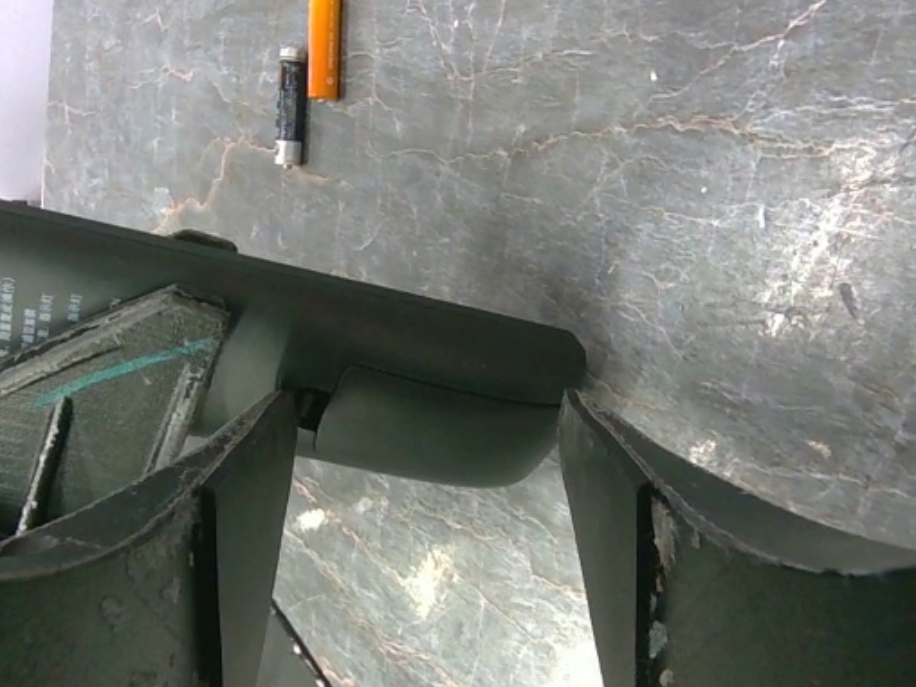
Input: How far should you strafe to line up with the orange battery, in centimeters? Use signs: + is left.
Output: +3.4
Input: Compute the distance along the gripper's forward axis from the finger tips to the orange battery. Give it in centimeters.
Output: 13.5
